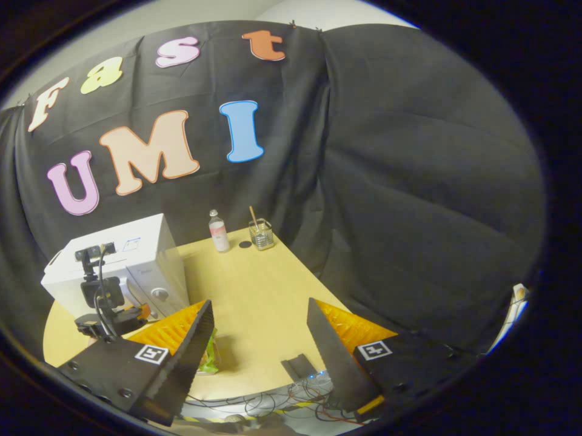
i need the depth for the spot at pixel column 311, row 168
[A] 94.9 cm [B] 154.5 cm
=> [A]
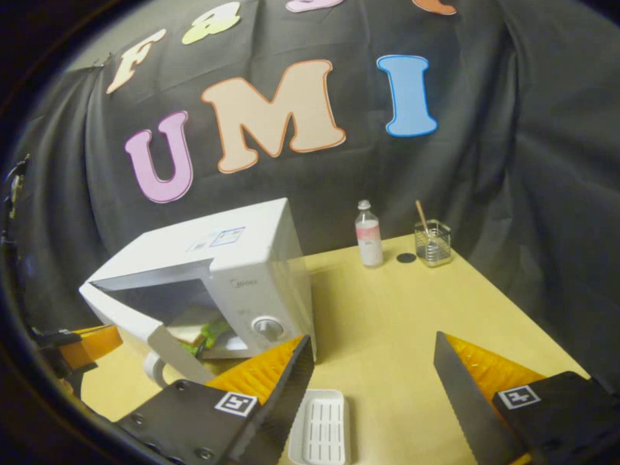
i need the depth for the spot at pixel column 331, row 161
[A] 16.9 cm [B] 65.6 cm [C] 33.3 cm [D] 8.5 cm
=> [B]
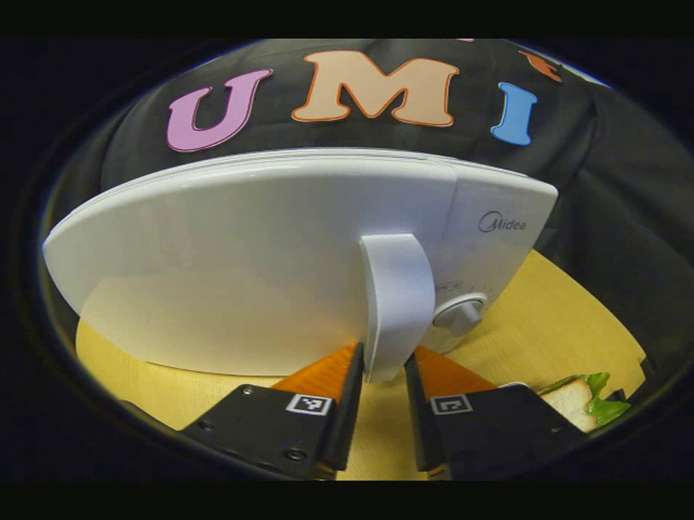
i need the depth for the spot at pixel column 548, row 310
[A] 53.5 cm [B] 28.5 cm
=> [B]
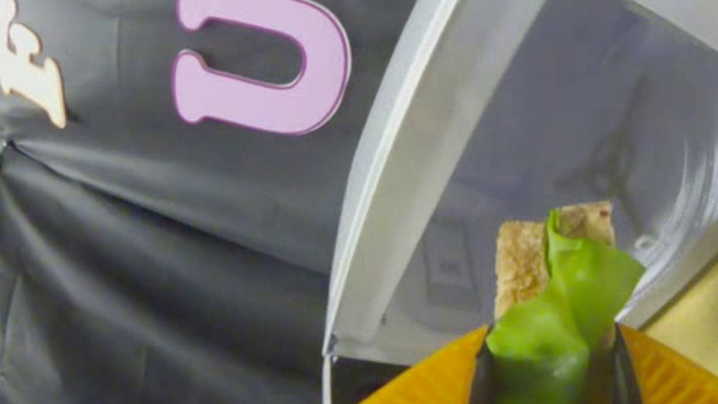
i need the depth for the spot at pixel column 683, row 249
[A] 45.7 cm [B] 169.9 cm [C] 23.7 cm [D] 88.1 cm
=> [C]
